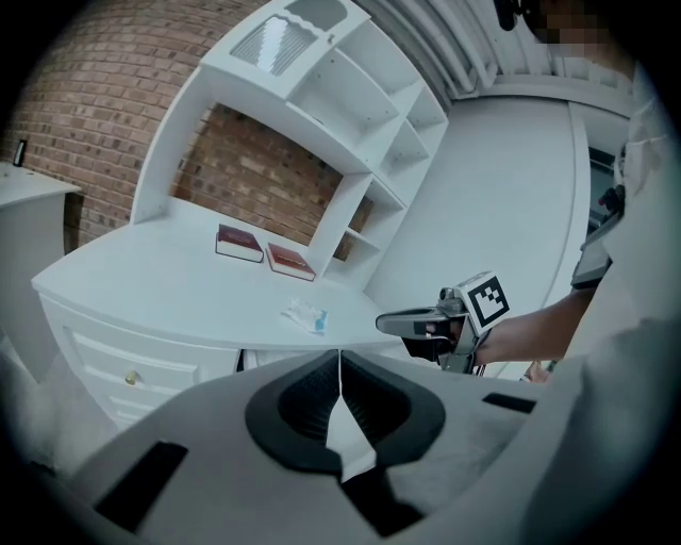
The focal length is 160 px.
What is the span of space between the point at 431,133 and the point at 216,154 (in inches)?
45.59

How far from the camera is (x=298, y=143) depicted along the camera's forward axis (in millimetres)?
596

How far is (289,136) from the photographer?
56.1 cm

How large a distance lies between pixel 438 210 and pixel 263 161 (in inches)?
42.55

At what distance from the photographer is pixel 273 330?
11.30 inches

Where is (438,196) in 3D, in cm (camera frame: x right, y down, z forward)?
(69.8, -52.8, 96.1)

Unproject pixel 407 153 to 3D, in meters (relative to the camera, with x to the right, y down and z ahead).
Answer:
(0.392, -0.684, 0.769)

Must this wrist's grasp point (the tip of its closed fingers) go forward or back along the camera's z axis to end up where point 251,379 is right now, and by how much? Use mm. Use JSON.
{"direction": "back", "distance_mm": 51}

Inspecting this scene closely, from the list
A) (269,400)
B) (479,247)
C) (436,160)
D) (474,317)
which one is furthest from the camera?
(436,160)

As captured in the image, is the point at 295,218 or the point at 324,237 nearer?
the point at 324,237

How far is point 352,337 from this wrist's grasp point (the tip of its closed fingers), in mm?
311

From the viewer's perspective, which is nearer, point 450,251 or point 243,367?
point 243,367

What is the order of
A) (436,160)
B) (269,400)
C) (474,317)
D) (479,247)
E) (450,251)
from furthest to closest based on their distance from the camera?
(436,160) > (450,251) > (479,247) > (474,317) > (269,400)

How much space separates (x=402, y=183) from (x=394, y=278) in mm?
623

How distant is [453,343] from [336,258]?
2.989 feet

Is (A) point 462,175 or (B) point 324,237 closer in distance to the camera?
(B) point 324,237

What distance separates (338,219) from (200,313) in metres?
0.598

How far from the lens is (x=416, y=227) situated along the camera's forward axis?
1.055 m

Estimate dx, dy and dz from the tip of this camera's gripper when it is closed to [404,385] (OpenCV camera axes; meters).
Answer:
(0.020, -0.005, -0.053)

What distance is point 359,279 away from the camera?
2.870 feet

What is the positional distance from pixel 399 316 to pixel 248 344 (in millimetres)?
245

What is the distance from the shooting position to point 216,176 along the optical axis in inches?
21.56

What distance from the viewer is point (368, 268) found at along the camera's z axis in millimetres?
846

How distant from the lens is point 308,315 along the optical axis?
13.32 inches

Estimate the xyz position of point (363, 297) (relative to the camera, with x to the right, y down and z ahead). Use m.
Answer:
(0.118, 0.128, 0.777)

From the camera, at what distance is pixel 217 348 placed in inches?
7.94

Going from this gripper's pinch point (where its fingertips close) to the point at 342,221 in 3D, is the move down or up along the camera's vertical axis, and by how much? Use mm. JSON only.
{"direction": "up", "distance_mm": 263}
